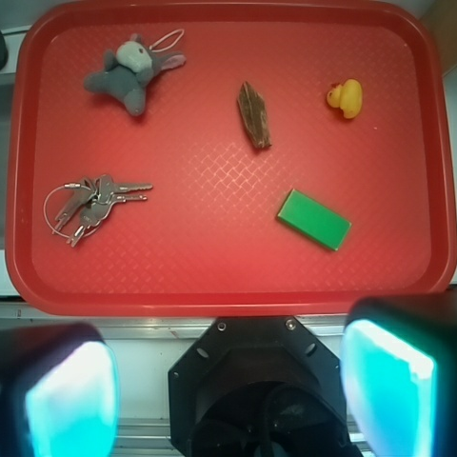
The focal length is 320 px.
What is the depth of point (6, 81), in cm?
30.1
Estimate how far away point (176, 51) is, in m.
0.296
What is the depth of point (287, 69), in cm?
29.9
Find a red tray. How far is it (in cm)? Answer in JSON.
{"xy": [229, 287], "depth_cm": 28.2}
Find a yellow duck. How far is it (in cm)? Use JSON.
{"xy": [345, 98], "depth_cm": 27.5}
